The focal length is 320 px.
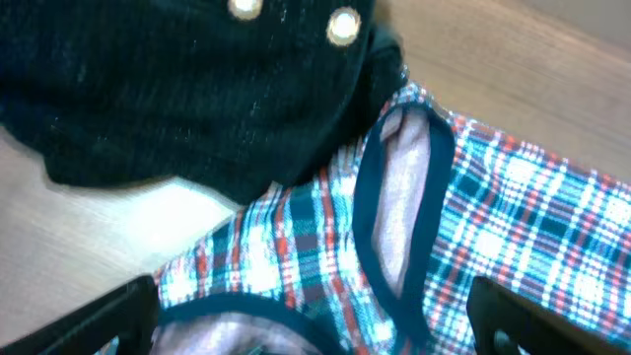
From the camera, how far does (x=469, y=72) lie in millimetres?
303

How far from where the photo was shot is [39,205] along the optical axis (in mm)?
266

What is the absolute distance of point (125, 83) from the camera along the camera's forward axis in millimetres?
208

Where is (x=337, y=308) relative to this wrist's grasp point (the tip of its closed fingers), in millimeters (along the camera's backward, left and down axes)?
(-157, -18, 69)

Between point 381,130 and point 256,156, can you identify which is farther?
point 381,130

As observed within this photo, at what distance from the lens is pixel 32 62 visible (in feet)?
0.62

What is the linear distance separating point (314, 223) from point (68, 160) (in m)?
0.19

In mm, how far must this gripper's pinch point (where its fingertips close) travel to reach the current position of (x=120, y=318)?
50

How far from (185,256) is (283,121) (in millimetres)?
140

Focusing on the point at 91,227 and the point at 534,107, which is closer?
the point at 91,227

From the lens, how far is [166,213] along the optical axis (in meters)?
0.27

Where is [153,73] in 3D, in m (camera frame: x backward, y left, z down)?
(-0.212, 0.108, -0.070)

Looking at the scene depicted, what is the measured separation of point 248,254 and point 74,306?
14.7 cm

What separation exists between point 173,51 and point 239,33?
0.05m

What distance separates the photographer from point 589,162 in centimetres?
29.5

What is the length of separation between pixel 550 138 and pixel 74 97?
1.269 feet

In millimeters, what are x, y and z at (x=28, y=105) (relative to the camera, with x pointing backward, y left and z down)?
(-209, 190, -49)

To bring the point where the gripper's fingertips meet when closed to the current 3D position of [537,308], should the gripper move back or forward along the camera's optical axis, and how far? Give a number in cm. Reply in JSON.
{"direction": "back", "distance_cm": 2.3}

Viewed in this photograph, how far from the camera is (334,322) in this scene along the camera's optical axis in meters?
0.25

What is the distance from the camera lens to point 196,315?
0.24 metres

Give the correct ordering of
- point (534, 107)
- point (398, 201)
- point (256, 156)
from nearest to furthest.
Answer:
point (256, 156), point (398, 201), point (534, 107)

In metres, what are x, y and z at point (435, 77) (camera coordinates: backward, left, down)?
(-0.301, -0.112, -0.095)

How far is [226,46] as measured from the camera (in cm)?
22.2

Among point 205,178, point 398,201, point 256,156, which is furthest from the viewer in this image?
point 398,201

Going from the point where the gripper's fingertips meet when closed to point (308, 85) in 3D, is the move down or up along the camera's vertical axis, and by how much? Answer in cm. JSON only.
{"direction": "up", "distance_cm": 10.0}

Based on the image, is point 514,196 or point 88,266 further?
point 514,196

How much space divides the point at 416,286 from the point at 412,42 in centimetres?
22.3
